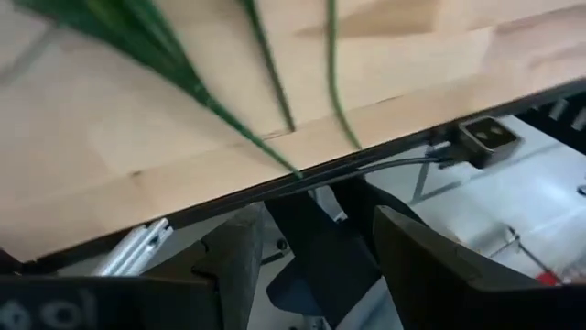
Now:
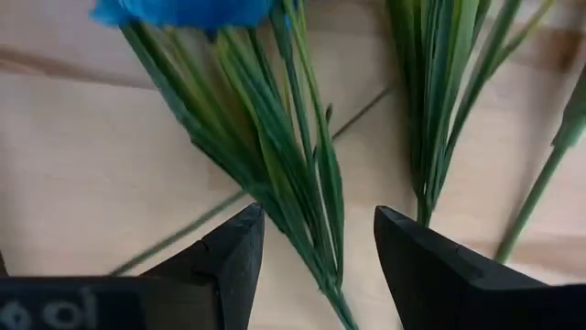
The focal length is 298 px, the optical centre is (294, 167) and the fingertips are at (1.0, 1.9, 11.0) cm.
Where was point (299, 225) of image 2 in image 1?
[156, 56]
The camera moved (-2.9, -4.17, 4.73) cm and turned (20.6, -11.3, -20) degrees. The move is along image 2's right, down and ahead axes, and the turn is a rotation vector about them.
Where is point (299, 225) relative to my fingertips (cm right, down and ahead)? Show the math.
Match in image 1: (156, 56)
Lens distortion: small
Corrected for the turn = (156, 56) rotated by (-20.6, 11.3, 20) degrees = (252, 144)
Parallax in y = 144 - 225 = -81 px
Pixels from centre = 144 - 167 = -23 px
Depth = (focal length * move down - pixels from centre * move ahead) / parallax = (298 * (-4.17) - (-23) * 4.73) / (-81) = (-1242.66 - (-108.79)) / (-81) = -1133.87 / (-81) = 14.0 cm
Right of the camera = (x - centre x) * depth / focal length = (299 - 294) * 14.0 / 298 = 0.2 cm
Down from the camera = (y - centre y) * depth / focal length = (225 - 167) * 14.0 / 298 = 2.7 cm
From the fingertips = (right, down, depth) - fingertips = (0.2, 2.7, 14.0) - (1.0, 1.9, 11.0) = (-0.8, 0.8, 3.0) cm
Would closing now pinch that exact spot? no
